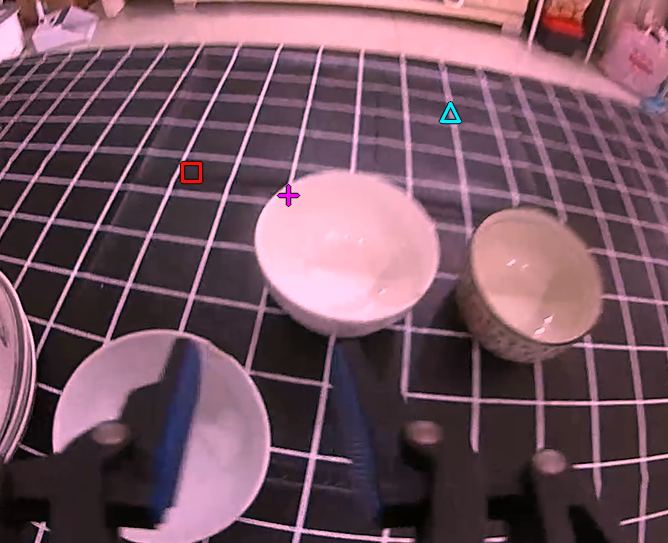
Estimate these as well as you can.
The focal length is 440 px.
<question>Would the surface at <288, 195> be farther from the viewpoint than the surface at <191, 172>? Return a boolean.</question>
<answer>false</answer>
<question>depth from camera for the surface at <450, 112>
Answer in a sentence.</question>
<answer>The depth of the surface at <450, 112> is 41.8 centimetres.</answer>
